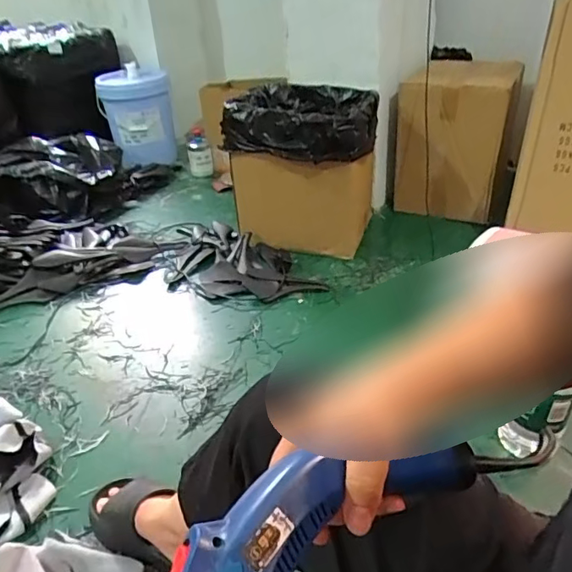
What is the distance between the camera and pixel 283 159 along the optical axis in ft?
4.396

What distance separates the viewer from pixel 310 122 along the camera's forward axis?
1.291 metres

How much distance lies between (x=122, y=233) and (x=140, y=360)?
0.530 metres

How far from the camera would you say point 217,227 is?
1.632 m

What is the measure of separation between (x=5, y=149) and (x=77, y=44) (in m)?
0.487

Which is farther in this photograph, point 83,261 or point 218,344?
point 83,261

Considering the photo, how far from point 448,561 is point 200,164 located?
1.759 metres

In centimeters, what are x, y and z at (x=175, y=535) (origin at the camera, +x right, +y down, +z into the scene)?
(-15.1, 34.0, 68.5)

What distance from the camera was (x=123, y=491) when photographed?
797 millimetres

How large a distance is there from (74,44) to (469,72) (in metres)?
1.405

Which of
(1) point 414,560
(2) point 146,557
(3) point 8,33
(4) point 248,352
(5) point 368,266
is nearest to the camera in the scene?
(1) point 414,560

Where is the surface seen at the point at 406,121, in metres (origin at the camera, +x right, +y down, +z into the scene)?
(0.370, -0.505, 1.540)

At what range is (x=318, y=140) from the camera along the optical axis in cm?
124.6

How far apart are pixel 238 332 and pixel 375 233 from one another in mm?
605

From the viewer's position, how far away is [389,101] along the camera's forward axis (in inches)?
61.39

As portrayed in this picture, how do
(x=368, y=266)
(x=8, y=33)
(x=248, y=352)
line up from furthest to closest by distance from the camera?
1. (x=8, y=33)
2. (x=368, y=266)
3. (x=248, y=352)

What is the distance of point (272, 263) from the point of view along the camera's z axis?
1439mm

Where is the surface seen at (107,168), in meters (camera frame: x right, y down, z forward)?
(-0.636, -0.418, 1.793)

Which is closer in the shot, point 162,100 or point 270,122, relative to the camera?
point 270,122

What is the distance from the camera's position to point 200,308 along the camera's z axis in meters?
1.305

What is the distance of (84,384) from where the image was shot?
109.6cm

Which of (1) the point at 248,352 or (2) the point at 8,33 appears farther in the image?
(2) the point at 8,33

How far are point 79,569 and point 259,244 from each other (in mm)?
949
